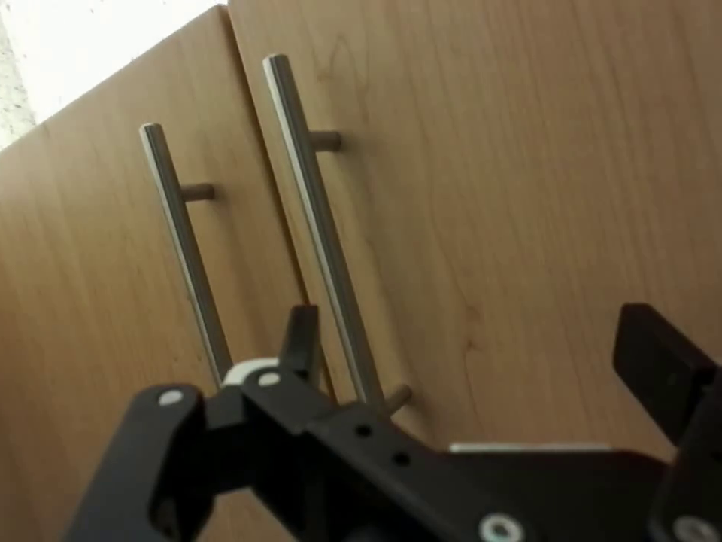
pixel x=34, y=224 or pixel x=564, y=440 in front:
Pixel x=564, y=440.
pixel x=31, y=315 or pixel x=374, y=52 in front:
Pixel x=374, y=52.
pixel x=94, y=135 or pixel x=306, y=184 in front:
Pixel x=306, y=184.
